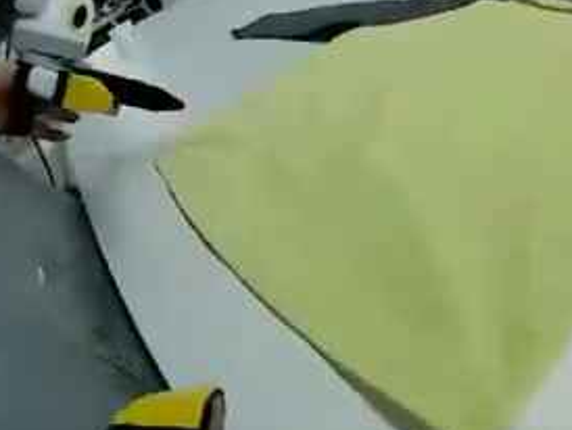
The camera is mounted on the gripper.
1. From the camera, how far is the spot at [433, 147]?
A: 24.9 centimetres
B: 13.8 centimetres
A: 24.9 centimetres
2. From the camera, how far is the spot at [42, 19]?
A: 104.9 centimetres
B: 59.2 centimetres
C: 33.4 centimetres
C: 33.4 centimetres
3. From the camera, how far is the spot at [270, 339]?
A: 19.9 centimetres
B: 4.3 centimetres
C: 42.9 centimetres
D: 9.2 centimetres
A: 19.9 centimetres
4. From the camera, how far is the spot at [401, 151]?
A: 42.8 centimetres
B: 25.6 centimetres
B: 25.6 centimetres
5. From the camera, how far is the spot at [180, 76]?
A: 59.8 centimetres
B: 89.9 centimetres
A: 59.8 centimetres
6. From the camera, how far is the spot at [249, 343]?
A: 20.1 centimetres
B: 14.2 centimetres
A: 20.1 centimetres
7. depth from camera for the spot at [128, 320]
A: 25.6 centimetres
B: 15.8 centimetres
A: 25.6 centimetres
